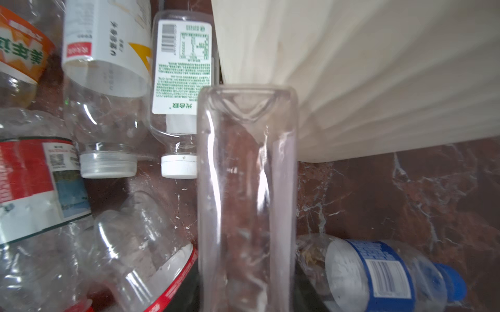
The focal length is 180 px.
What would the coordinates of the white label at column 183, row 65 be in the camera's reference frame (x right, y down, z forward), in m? (-0.059, -0.084, 0.172)
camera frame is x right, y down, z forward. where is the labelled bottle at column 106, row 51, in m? (-0.110, -0.081, 0.142)
